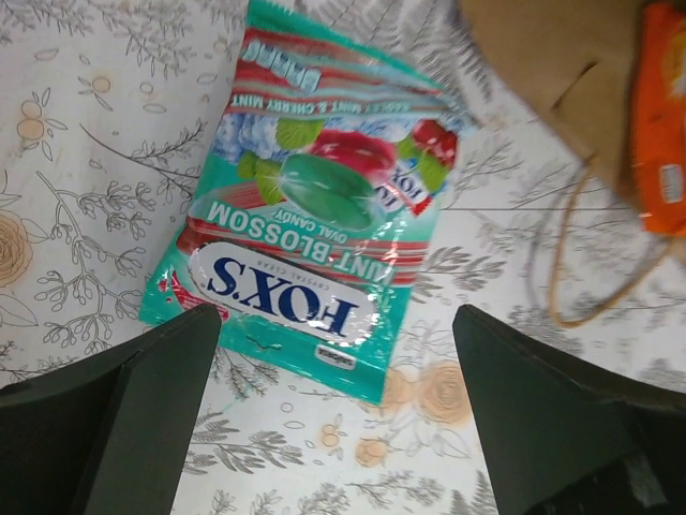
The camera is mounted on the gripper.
> Suppose the teal pouch is dragged straight away from the tan twine handle. Which way does it move in the camera's view, right or left?
Left
> Split the photo with one vertical cut so the tan twine handle and the teal pouch land in different parts: is the tan twine handle in the left or right part?
Right
